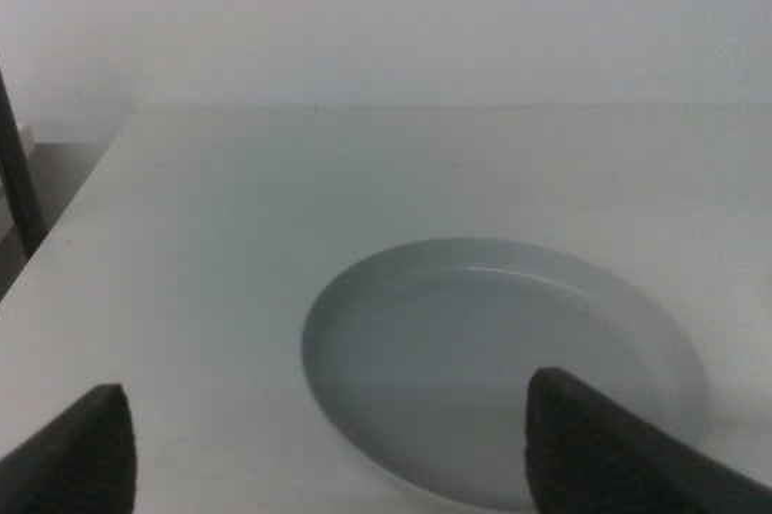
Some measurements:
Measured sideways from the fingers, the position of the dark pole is 19.8 cm to the left.
